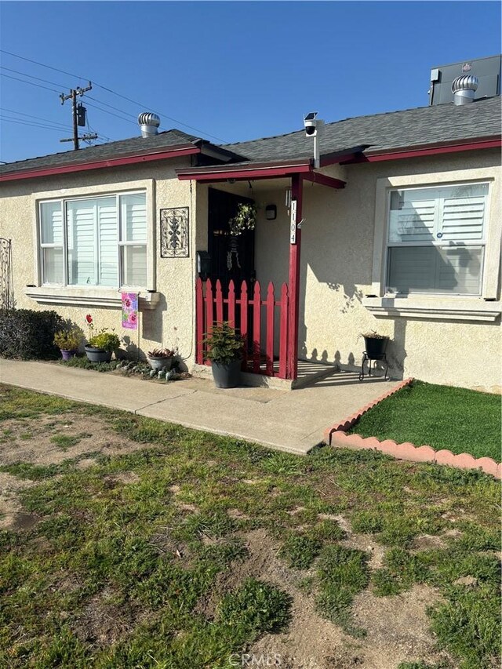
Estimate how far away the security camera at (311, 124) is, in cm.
601.6
